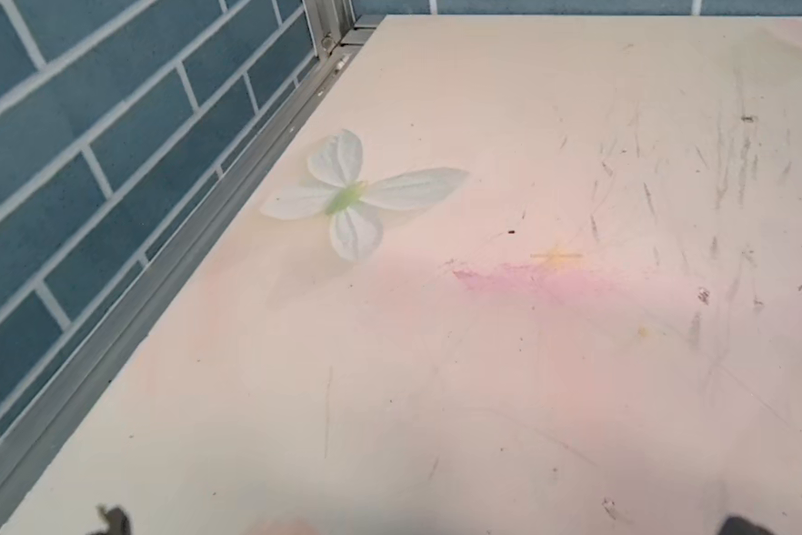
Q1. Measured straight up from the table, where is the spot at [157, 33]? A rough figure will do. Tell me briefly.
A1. Its height is 2 inches.

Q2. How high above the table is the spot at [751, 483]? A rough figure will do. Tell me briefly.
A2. It's 0 inches up.

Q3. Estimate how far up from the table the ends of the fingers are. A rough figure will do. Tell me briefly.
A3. I'd estimate 4 inches.

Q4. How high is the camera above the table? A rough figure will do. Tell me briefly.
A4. The camera is at 8 inches.

